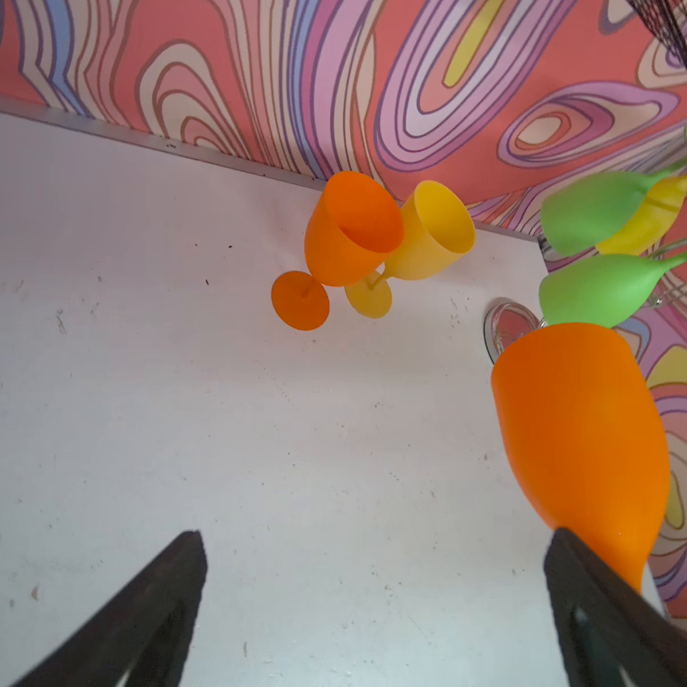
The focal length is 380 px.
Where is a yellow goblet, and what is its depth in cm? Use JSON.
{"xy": [413, 263], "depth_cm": 42.1}
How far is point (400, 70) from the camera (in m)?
0.472
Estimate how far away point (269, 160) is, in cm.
54.7
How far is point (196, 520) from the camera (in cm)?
34.5
